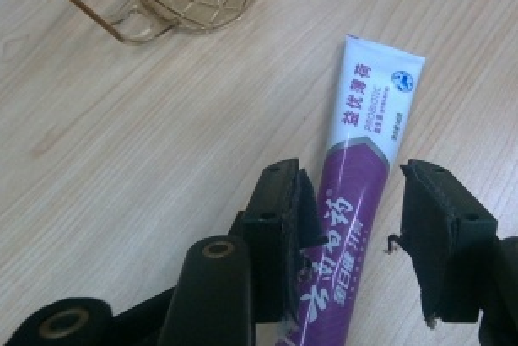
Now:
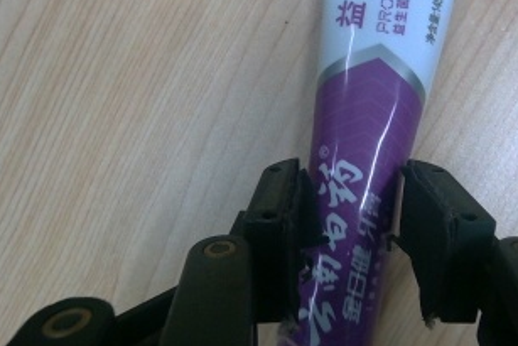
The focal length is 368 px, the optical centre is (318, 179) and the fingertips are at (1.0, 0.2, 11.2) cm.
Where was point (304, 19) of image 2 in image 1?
[316, 118]
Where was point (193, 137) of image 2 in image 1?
[228, 182]
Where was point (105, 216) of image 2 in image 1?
[145, 232]
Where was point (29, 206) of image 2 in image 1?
[79, 220]
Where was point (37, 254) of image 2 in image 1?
[74, 259]
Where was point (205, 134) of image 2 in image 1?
[237, 181]
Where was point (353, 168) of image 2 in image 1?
[347, 203]
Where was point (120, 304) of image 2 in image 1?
[127, 305]
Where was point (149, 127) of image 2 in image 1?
[196, 171]
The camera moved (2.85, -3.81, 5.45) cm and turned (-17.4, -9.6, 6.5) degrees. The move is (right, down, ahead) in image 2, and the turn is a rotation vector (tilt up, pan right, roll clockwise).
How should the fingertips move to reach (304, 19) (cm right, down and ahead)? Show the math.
In image 1: (316, 118)
Lens distortion: small
Corrected for the turn = (316, 118) rotated by (17.4, 9.6, -6.5) degrees = (367, -12)
Disparity in x = 367 - 304 = 63 px
Pixels from centre = 367 - 318 = 49 px
Depth = (focal length × move right - pixels from centre × move ahead) / disparity = (368 × 2.85 - 49 × 5.45) / 63 = (1048.8 - 267.05) / 63 = 781.75 / 63 = 12.4 cm
Right of the camera = (x - centre x) × depth / focal length = (304 - 318) × 12.4 / 368 = -0.5 cm
Down from the camera = (y - centre y) × depth / focal length = (19 - 179) × 12.4 / 368 = -5.4 cm
Offset = (right, down, depth) - fingertips = (-0.5, -5.4, 12.4) - (1.0, 0.2, 11.2) = (-1.5, -5.6, 1.2) cm
Would the fingertips close on that exact spot? no
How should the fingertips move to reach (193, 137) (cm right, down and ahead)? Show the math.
In image 1: (228, 182)
Lens distortion: small
Corrected for the turn = (228, 182) rotated by (17.4, 9.6, -6.5) degrees = (284, 75)
Disparity in x = 284 - 193 = 91 px
Pixels from centre = 284 - 318 = -34 px
Depth = (focal length × move right - pixels from centre × move ahead) / disparity = (368 × 2.85 - (-34) × 5.45) / 91 = (1048.8 - (-185.3)) / 91 = 1234.1 / 91 = 13.6 cm
Right of the camera = (x - centre x) × depth / focal length = (193 - 318) × 13.6 / 368 = -4.6 cm
Down from the camera = (y - centre y) × depth / focal length = (137 - 179) × 13.6 / 368 = -1.6 cm
Offset = (right, down, depth) - fingertips = (-4.6, -1.6, 13.6) - (1.0, 0.2, 11.2) = (-5.6, -1.8, 2.4) cm
Would the fingertips close on that exact spot? no
